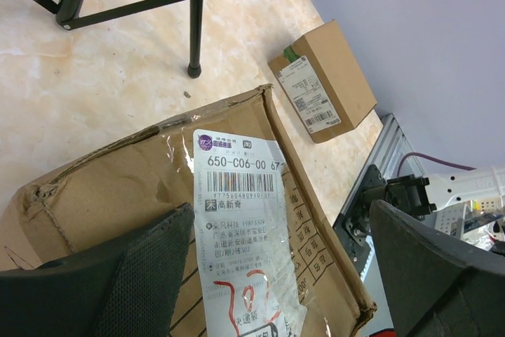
Measured along its longest side, the white shipping label at [296, 76] is about 13cm.
For the box at [317, 70], the width is 14cm.
The box at [317, 70] lies at roughly 50cm from the camera.
The white shipping label at [296, 76] and the box at [317, 70] sit about 4cm from each other.
